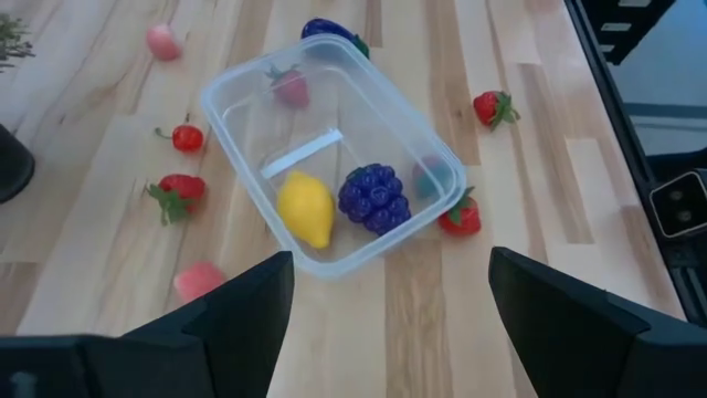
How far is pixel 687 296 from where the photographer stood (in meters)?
0.28

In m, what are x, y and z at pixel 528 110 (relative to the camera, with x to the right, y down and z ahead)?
(0.176, -0.095, 0.364)

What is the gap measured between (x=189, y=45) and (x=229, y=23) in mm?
53

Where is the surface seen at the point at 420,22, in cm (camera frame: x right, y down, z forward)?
(7.5, -21.3, 42.0)

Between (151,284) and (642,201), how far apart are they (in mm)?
422

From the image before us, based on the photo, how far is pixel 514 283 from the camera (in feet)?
0.30

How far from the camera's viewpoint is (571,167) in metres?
0.33

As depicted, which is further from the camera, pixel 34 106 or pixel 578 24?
pixel 578 24

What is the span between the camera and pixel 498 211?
12.24 inches

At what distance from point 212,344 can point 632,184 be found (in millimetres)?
390

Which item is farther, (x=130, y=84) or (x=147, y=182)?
(x=130, y=84)

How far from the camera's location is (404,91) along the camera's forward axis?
0.37 meters

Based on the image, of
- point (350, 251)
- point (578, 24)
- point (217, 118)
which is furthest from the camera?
point (578, 24)

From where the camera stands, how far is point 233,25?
1.332 ft

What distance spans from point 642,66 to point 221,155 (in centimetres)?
197.7

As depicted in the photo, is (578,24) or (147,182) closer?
(147,182)

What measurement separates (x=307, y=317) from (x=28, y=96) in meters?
0.35

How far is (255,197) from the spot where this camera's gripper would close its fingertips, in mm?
133

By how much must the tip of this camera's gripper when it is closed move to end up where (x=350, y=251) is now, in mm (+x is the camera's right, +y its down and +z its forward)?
(-15, 20, 180)

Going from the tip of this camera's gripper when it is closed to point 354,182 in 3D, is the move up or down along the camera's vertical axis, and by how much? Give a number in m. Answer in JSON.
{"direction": "up", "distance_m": 0.034}

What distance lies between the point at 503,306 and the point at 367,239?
0.653ft

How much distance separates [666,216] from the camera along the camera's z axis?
0.29 meters

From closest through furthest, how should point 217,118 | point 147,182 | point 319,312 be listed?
point 217,118, point 319,312, point 147,182

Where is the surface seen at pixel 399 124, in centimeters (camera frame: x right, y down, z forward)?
(3.1, -5.8, 26.2)

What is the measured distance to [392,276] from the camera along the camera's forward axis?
0.924ft

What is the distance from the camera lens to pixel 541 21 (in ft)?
1.41

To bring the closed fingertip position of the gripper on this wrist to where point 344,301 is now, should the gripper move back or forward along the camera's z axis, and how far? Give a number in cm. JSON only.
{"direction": "forward", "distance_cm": 16.2}
